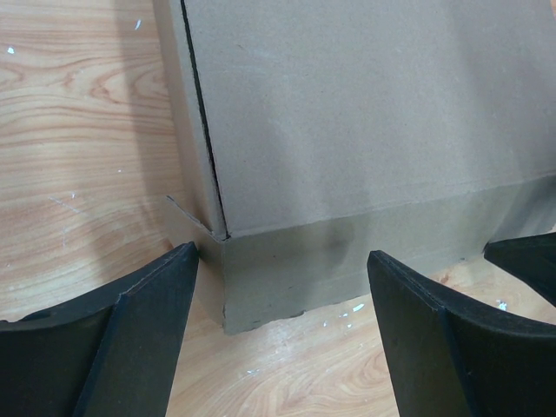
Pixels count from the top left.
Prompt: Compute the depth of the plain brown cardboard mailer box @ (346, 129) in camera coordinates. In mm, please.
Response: 152 millimetres

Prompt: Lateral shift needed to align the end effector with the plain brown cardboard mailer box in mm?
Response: 28 millimetres to the right

